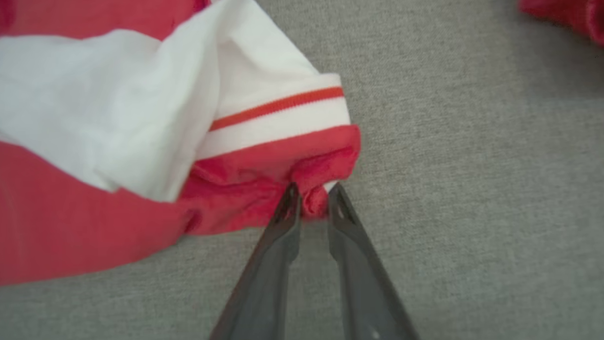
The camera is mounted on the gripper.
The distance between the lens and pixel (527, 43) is 104mm.
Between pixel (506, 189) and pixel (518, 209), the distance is 9mm.
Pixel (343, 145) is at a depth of 79mm.
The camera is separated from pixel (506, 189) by 95mm.
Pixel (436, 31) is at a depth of 108mm.
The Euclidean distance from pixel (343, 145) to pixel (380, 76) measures 47mm.
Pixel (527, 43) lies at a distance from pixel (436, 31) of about 41mm.
